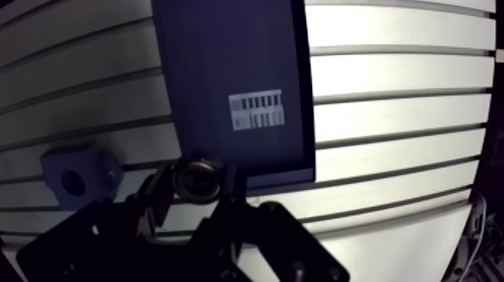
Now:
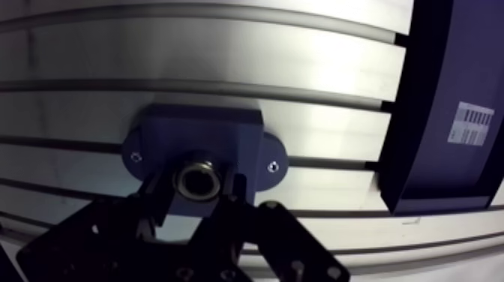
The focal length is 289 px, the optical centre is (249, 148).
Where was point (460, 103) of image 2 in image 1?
[230, 97]
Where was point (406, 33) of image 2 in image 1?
[160, 65]
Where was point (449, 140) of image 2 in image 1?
[236, 128]
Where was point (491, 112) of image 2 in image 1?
[277, 92]
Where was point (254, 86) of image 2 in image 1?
[91, 128]
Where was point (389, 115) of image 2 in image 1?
[173, 123]
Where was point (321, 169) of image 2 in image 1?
[146, 170]
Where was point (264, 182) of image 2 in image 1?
[111, 183]
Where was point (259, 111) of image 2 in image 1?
[94, 142]
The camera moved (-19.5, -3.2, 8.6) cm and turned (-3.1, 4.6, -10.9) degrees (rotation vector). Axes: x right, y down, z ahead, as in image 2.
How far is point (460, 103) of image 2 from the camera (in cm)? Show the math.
Match in image 1: (230, 97)
Lens distortion: too large to triangulate
Depth by eye ≈ 18.1 cm
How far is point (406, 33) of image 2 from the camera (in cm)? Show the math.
Match in image 1: (160, 65)
Lens distortion: too large to triangulate
Depth by eye ≈ 16.3 cm
